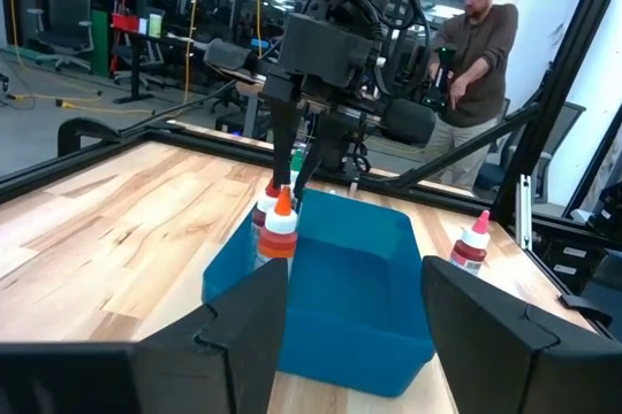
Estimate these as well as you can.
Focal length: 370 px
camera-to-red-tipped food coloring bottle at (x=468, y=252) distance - 40.7 centimeters
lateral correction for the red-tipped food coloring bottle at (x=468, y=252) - right 14.7 centimeters
